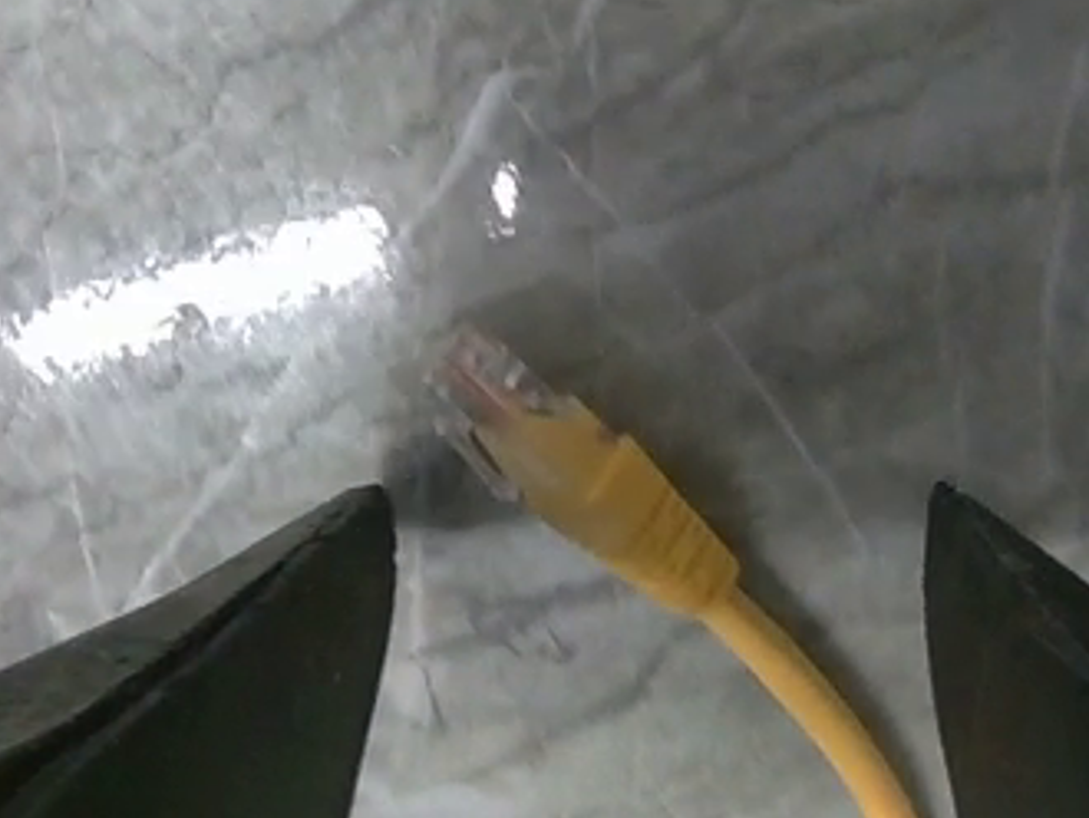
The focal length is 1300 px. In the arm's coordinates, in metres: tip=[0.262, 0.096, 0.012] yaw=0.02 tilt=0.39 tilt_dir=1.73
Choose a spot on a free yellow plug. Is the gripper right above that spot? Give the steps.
Free yellow plug: at (559, 443)
Spot straight below the gripper: (651, 523)
Offset right in the image ≈ -0.009 m
Offset up in the image ≈ 0.012 m
Image right, in the arm's axes = (cos(yaw), sin(yaw)) = (cos(0.02), sin(0.02)) = (1.000, 0.020)
Image up, in the arm's axes = (-sin(yaw), cos(yaw)) = (-0.020, 1.000)
Move = offset right · image right + offset up · image up = -0.009 · (1.000, 0.020) + 0.012 · (-0.020, 1.000) = (-0.009, 0.012) m
New position = tip + move = (0.262, 0.096) + (-0.009, 0.012) = (0.253, 0.108) m
Distance to move = √((-0.009)² + 0.012²) = 0.015 m
Lined up (within 0.02 m)? 0.015 < 0.02, so yes
